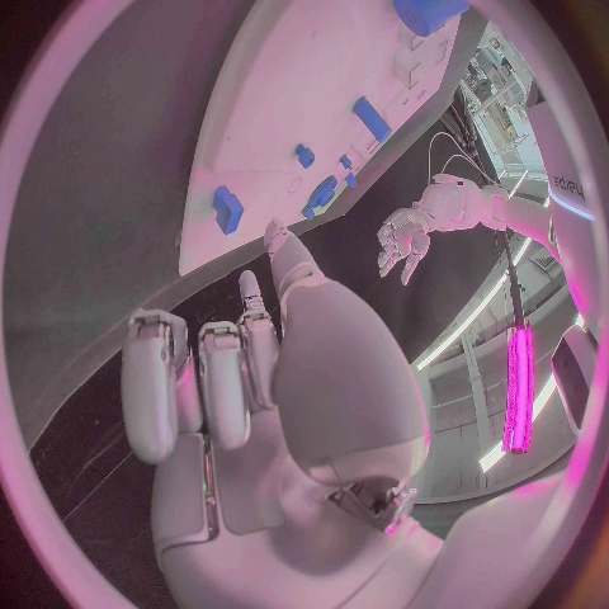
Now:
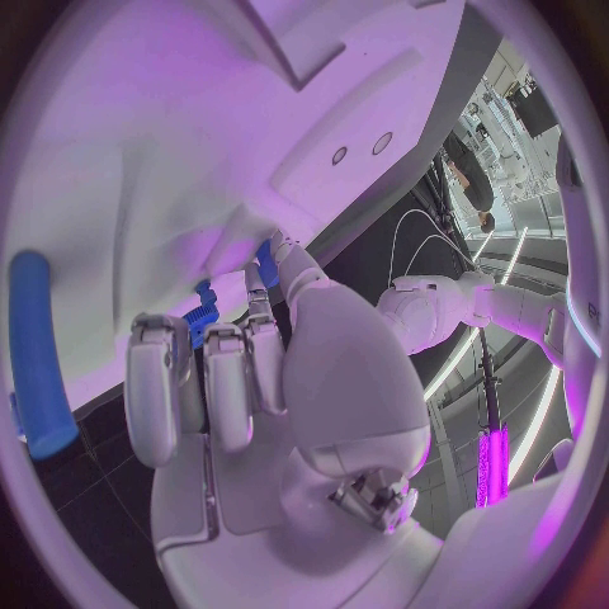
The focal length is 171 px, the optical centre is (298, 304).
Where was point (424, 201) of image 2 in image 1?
[450, 128]
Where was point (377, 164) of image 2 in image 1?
[417, 103]
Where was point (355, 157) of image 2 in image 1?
[409, 101]
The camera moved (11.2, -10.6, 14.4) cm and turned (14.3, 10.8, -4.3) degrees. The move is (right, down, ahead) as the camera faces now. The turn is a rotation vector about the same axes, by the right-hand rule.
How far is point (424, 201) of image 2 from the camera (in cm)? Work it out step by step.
Same point in image 1: (450, 128)
Lens distortion: too large to triangulate
Depth ≈ 51.3 cm
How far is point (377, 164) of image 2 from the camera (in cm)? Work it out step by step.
Same point in image 1: (417, 103)
Lens distortion: too large to triangulate
Depth ≈ 14.6 cm
